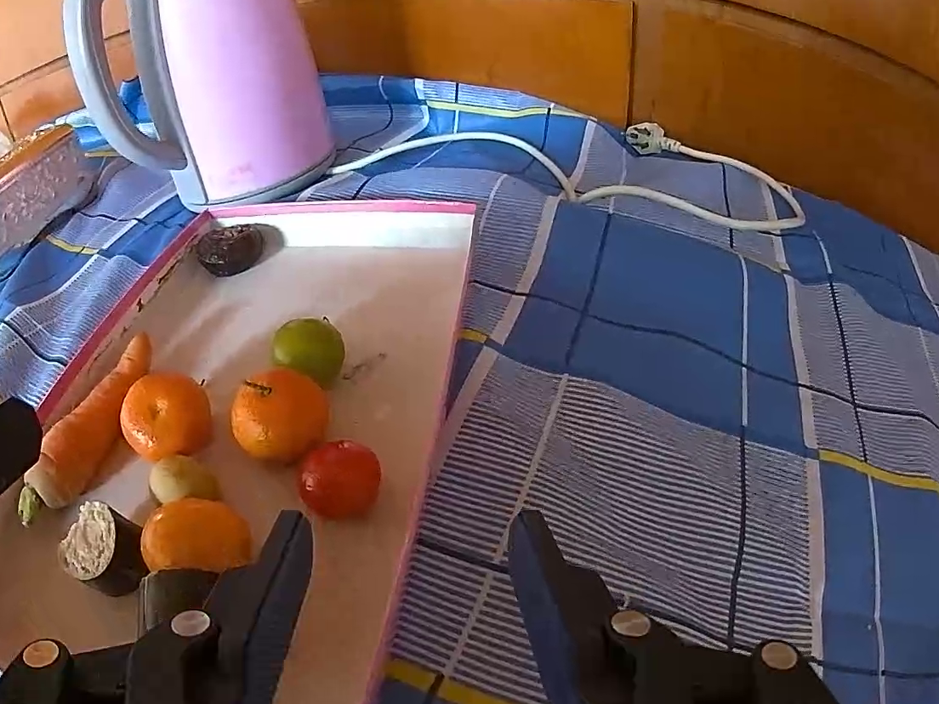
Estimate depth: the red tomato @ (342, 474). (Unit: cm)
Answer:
around 18.3 centimetres
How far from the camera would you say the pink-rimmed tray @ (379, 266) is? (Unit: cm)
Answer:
around 30.3 centimetres
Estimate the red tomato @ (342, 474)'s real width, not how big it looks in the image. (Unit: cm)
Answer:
around 2.9 centimetres
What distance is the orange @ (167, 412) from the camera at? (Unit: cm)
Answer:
around 19.9 centimetres
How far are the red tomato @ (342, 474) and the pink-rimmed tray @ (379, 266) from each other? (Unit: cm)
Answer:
around 15.7 centimetres
